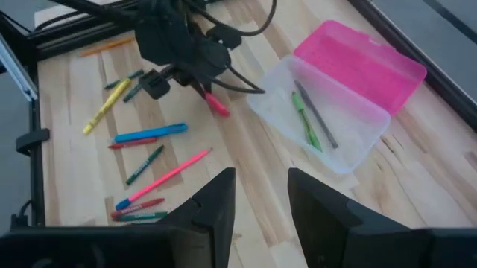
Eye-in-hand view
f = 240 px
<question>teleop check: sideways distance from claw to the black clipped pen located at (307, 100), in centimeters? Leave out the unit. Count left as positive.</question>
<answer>-11.7</answer>
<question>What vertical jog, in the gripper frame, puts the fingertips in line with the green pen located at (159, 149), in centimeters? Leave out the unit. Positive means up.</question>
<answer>-11.8</answer>
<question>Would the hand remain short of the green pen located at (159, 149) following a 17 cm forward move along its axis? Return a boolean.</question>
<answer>True</answer>
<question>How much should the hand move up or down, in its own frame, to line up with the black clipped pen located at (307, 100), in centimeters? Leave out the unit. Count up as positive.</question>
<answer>-4.2</answer>
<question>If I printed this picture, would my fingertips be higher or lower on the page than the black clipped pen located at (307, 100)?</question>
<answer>Lower</answer>
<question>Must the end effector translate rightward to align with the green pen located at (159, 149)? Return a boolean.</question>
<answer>False</answer>
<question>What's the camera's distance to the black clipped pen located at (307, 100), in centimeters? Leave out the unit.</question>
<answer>45.2</answer>
